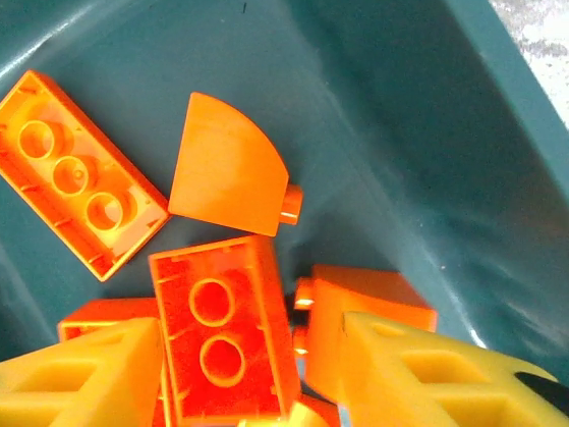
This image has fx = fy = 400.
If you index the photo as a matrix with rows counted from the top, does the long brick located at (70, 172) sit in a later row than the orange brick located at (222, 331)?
no
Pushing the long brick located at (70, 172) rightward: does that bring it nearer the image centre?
yes
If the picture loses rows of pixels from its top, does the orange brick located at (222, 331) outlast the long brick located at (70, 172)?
yes
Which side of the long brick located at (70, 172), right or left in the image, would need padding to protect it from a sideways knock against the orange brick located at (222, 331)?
right
